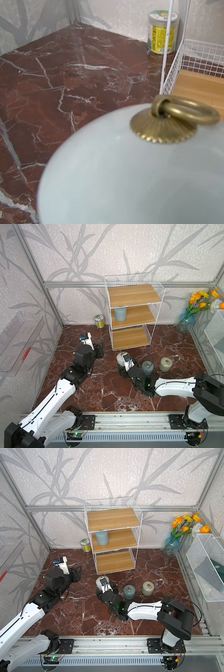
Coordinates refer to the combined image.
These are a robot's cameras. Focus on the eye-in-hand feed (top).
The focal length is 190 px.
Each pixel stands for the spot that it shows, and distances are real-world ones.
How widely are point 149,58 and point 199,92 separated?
0.599 feet

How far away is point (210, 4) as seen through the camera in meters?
0.437

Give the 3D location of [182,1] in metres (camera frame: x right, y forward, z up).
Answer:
(0.188, 0.477, 0.274)

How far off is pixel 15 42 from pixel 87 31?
202 mm

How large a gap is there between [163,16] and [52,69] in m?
0.302

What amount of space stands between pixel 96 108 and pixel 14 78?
8.24 inches

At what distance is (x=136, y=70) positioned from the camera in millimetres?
470

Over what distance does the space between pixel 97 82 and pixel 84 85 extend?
0.030 metres

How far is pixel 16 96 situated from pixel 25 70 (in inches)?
3.57

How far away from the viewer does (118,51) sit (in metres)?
0.538

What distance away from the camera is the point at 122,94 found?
16.08 inches

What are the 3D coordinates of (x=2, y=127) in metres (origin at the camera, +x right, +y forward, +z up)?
(-0.177, 0.377, -0.023)

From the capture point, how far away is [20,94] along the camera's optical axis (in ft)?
1.427

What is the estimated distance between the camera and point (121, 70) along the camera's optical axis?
18.65 inches

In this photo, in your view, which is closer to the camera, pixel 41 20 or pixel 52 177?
pixel 52 177

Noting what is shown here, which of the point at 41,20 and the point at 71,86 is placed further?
the point at 41,20

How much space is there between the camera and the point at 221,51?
47.5cm

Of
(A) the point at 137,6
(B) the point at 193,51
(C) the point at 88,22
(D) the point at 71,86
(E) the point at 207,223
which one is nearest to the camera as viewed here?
(E) the point at 207,223

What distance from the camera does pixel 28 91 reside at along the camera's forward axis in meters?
0.443

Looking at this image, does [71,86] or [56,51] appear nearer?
[71,86]

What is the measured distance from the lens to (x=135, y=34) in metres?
0.612

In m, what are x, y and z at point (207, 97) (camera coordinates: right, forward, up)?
(0.196, 0.361, 0.028)

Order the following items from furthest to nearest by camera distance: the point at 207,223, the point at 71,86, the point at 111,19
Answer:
the point at 111,19
the point at 71,86
the point at 207,223
